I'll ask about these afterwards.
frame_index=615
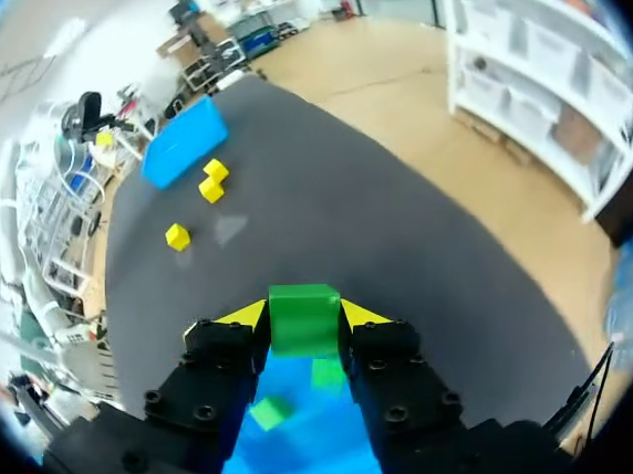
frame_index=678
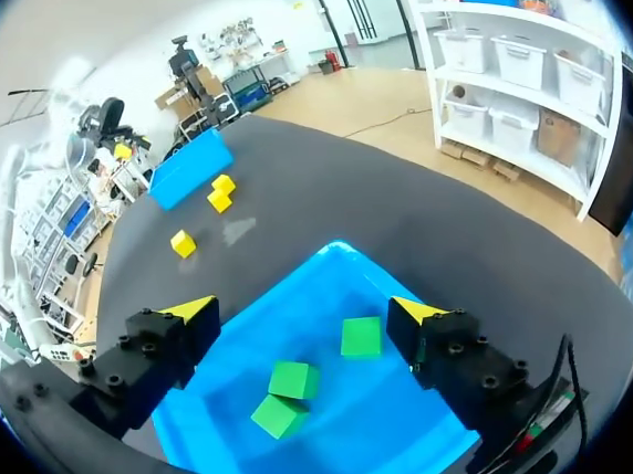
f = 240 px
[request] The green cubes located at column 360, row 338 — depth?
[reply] 0.161 meters
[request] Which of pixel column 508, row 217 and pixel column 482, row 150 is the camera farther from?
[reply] Pixel column 482, row 150
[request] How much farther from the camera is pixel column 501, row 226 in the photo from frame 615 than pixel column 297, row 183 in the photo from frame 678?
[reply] 0.440 meters
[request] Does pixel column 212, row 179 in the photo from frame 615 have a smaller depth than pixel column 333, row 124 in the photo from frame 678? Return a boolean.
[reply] True
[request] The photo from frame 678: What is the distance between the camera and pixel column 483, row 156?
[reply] 1.088 meters
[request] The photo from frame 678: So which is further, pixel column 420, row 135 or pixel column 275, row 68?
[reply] Pixel column 275, row 68
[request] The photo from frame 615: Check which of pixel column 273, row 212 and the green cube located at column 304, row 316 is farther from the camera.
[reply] Pixel column 273, row 212
